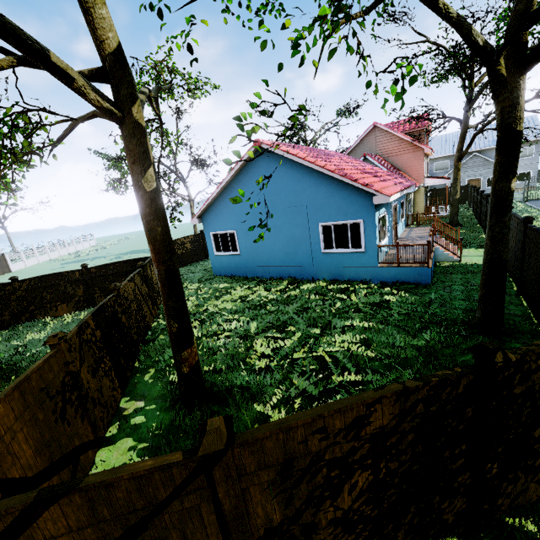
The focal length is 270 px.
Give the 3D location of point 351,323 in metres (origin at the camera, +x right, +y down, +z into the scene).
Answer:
(2.85, 1.87, 9.45)

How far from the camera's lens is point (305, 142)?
38219 millimetres

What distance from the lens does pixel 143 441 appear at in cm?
559

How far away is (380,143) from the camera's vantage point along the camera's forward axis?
25875mm

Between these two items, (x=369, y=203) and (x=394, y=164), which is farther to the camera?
(x=394, y=164)

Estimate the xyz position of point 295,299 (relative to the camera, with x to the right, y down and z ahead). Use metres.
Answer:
(1.09, 1.27, 11.41)

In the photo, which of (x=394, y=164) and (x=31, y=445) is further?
(x=394, y=164)

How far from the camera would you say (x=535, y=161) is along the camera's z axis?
34750 mm

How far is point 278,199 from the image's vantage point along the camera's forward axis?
1329 centimetres

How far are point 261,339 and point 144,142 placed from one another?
619 centimetres

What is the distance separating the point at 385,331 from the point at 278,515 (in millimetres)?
6379

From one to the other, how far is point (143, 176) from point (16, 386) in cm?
363

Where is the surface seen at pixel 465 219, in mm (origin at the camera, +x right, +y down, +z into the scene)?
(16662, -4282, 23031)

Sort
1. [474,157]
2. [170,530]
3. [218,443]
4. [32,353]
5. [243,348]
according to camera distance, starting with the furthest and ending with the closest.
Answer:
[474,157] > [32,353] > [243,348] > [170,530] > [218,443]

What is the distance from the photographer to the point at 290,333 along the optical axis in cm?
897

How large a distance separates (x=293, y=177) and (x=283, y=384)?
30.6 feet

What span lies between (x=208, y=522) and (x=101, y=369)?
5039mm

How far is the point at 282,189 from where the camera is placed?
13.0 meters

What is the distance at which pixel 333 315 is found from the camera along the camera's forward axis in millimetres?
9719

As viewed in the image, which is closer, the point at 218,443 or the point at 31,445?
the point at 218,443

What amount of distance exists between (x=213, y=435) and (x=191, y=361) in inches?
151

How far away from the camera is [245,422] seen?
562 cm

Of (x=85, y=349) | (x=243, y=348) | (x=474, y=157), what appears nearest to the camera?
(x=85, y=349)
